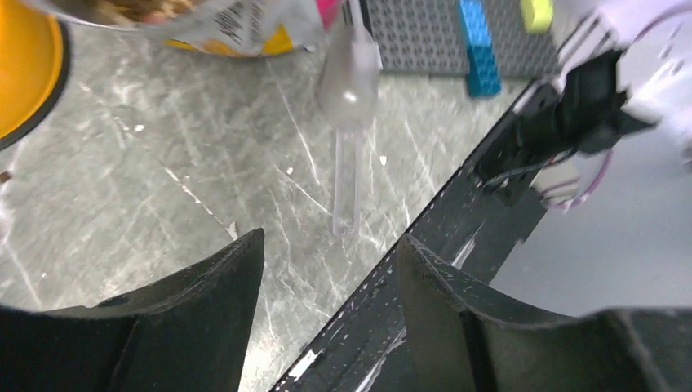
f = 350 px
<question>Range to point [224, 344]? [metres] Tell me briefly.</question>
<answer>From the viewpoint of this photo, point [224, 344] is 0.101 metres away.</answer>
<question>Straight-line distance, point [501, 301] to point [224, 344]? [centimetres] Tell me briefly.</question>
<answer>The straight-line distance between point [501, 301] and point [224, 344] is 7.6 centimetres.</answer>
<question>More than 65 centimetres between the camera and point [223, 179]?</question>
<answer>No</answer>
